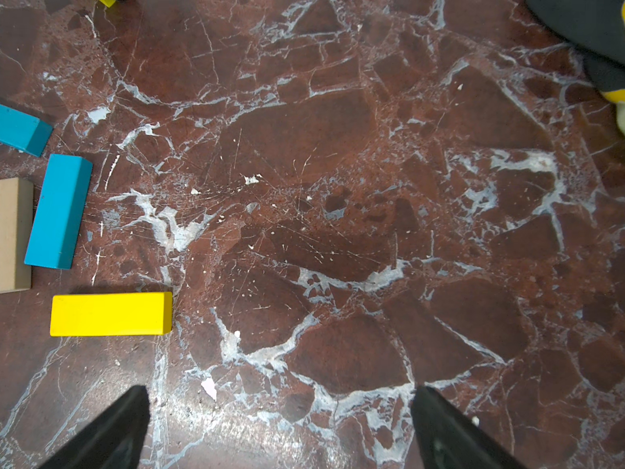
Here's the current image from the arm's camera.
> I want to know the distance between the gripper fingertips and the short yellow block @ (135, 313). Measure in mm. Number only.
162
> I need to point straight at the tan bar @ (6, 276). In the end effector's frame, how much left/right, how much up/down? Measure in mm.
227 left and 37 down
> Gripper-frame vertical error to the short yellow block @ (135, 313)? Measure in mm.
54 down
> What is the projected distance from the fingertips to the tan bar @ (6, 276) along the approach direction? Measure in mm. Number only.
123
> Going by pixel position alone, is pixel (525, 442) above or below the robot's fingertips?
below
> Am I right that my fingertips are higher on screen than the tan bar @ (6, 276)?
no
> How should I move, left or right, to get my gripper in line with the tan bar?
left
